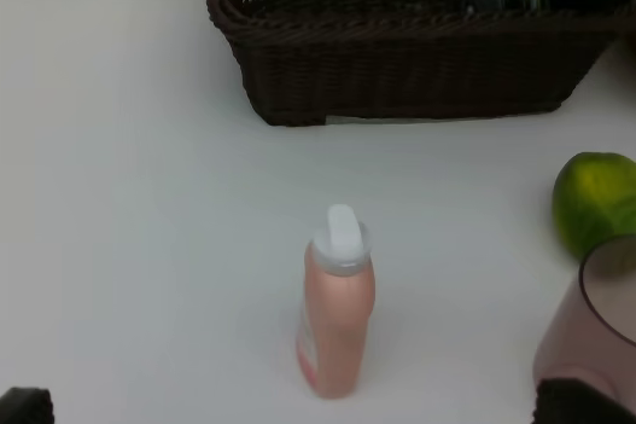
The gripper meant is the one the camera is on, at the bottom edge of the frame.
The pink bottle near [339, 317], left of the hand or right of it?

right

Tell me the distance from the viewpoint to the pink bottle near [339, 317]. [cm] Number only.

34.3

